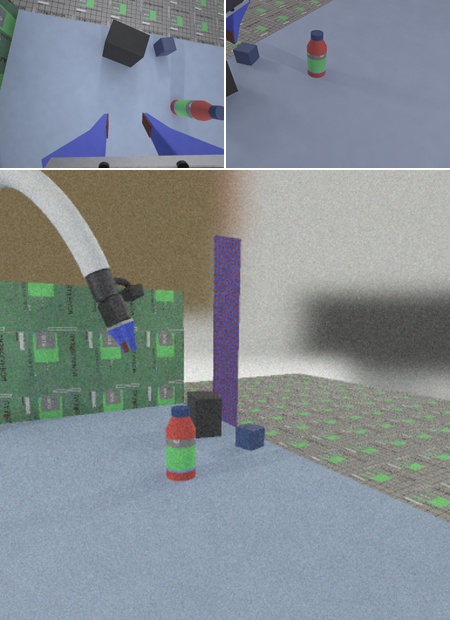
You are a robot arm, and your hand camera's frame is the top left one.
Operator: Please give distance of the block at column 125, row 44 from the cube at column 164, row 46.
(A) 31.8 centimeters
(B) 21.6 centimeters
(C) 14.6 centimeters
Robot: C
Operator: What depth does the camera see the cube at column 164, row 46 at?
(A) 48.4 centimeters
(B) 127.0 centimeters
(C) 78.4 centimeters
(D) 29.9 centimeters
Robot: D
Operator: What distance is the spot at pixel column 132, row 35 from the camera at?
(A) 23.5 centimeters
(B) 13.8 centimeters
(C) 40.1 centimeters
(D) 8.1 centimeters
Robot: A
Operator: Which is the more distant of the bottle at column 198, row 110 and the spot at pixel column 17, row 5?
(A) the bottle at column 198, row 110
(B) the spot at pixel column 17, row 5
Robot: B
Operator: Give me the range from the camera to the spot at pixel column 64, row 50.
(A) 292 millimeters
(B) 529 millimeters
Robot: A
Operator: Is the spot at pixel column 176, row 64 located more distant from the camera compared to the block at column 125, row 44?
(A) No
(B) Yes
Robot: B
